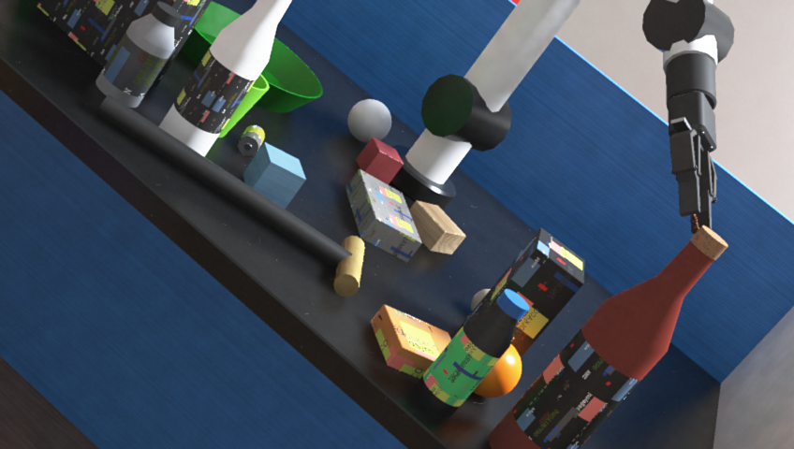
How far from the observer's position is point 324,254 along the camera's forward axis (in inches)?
47.25

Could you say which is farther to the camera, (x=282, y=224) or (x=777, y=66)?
(x=777, y=66)

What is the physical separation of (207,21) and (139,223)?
2.055 feet

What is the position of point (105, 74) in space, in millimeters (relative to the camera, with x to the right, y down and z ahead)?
(-324, -167, 1217)

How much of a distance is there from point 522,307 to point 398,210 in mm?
383

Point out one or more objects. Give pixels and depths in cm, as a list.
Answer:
- bottle [139, 56]: 120.0 cm
- cube [379, 161]: 154.6 cm

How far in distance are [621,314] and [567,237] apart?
0.843 m

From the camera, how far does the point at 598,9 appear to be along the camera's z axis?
6169 millimetres

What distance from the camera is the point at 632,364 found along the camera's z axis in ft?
3.382

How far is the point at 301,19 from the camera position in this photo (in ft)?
6.428

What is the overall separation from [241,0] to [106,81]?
74.5 cm

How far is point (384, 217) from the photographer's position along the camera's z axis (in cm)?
135.2

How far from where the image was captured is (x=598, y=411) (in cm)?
105.2

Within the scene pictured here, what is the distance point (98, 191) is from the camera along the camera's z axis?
2.144 metres

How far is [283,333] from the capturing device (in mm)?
1077

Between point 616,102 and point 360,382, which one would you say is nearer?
point 360,382

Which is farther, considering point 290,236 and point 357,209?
point 357,209

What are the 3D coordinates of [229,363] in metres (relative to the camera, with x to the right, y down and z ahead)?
(-0.322, 0.268, 2.109)
